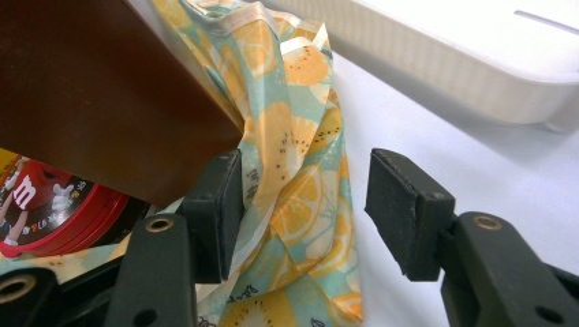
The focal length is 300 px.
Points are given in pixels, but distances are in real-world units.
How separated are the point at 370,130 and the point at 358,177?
1.22 inches

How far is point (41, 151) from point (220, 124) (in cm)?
4.8

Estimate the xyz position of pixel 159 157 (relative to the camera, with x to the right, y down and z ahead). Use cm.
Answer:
(-4.6, -0.2, 10.4)

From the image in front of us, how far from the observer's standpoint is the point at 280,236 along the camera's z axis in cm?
11.6

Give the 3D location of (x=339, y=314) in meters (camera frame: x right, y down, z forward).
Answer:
(0.021, 0.062, 0.121)

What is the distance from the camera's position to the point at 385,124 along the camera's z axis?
171 millimetres

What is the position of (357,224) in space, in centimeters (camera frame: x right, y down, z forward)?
(3.5, 3.1, 15.1)

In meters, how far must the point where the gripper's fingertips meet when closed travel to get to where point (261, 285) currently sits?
0.051

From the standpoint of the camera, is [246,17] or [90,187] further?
[90,187]

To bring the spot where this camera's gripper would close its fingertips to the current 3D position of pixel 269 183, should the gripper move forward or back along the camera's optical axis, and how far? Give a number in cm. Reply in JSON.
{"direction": "back", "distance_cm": 1.9}

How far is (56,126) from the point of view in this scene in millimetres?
77

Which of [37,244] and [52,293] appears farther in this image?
[37,244]

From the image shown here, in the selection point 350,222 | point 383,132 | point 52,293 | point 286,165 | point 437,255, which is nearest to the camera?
point 52,293

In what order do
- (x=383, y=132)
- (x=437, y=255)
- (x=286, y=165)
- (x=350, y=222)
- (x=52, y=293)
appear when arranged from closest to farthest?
(x=52, y=293), (x=437, y=255), (x=286, y=165), (x=350, y=222), (x=383, y=132)

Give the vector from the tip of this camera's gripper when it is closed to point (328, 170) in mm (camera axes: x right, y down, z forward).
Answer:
(9, -3, 23)

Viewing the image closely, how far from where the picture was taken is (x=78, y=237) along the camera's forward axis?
11.7cm

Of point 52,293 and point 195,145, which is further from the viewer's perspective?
point 195,145

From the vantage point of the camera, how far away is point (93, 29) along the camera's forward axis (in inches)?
2.72

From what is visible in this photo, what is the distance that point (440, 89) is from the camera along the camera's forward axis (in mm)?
165

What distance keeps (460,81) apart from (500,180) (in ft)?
0.171

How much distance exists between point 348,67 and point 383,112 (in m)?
0.044

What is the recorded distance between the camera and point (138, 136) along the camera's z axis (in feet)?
0.309

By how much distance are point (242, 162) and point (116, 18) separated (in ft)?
0.161

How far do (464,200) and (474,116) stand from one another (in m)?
0.048

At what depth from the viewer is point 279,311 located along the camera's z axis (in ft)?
0.434

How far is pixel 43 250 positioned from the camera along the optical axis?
0.114m

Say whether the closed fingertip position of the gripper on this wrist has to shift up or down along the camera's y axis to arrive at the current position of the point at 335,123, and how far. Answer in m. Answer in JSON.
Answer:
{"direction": "up", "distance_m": 0.026}
